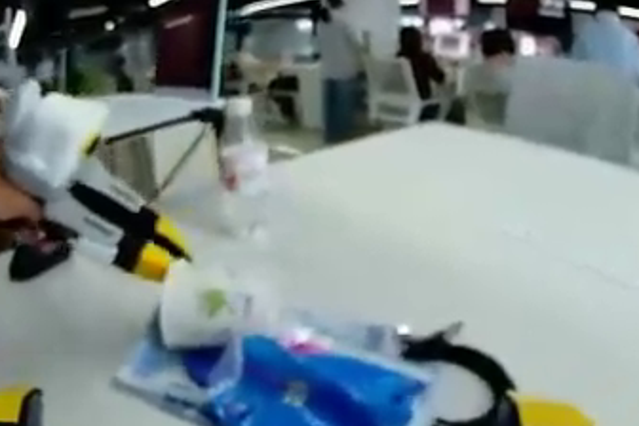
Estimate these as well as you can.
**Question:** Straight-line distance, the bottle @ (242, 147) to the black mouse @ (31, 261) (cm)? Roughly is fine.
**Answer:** 32 cm

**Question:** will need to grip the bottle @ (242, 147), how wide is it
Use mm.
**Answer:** 57 mm

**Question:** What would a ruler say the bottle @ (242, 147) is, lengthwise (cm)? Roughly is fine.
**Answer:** 18 cm

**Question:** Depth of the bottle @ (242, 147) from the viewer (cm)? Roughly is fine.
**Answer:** 49 cm

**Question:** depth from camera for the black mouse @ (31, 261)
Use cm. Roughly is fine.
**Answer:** 47 cm

